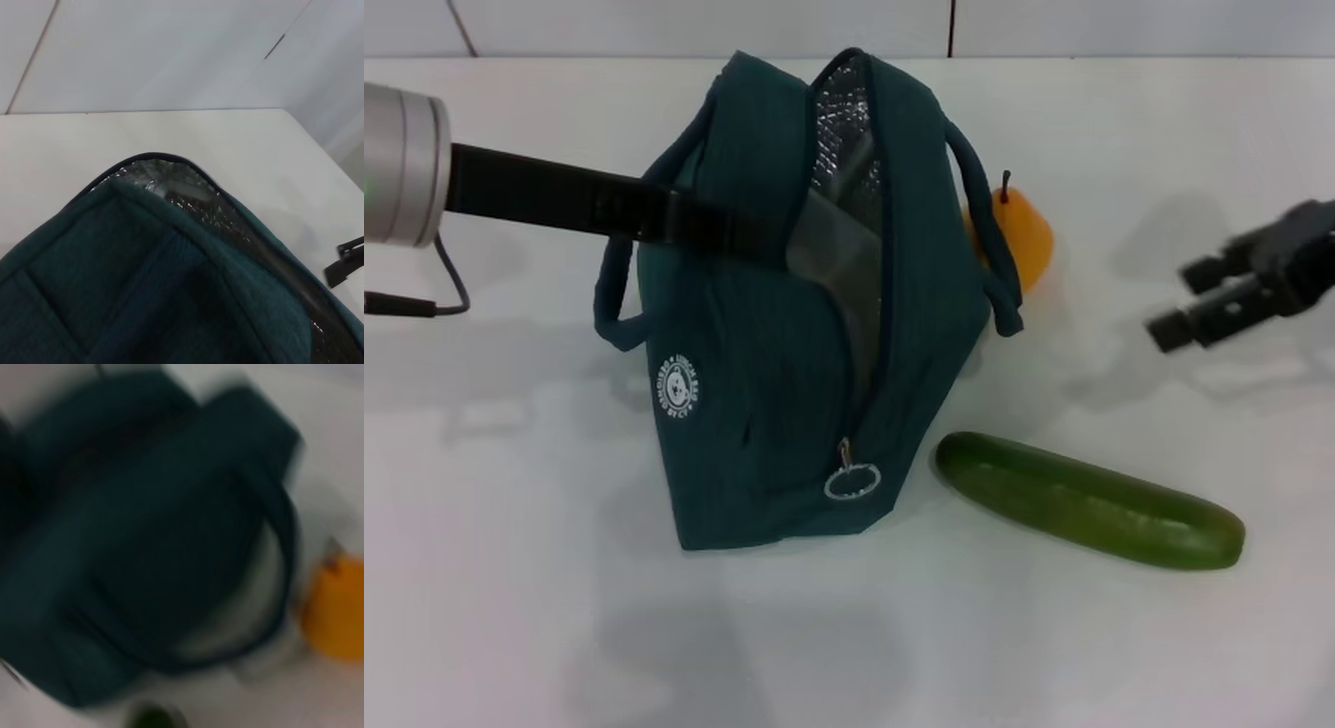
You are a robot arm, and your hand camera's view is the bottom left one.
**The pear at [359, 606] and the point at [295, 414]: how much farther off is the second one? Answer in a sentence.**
The gap is 25.4 cm.

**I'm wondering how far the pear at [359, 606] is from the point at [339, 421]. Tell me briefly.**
Looks like 27.9 cm.

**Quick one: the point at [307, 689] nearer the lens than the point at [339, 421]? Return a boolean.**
true

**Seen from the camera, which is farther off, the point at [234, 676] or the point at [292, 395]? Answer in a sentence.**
The point at [292, 395] is the farther one.

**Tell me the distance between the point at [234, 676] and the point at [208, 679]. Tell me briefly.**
Approximately 2.0 cm.

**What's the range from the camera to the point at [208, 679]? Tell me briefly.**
Around 33.9 cm.

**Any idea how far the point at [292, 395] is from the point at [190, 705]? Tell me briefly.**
Roughly 39.2 cm.

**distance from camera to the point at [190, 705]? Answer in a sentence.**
It's roughly 33.1 cm from the lens.

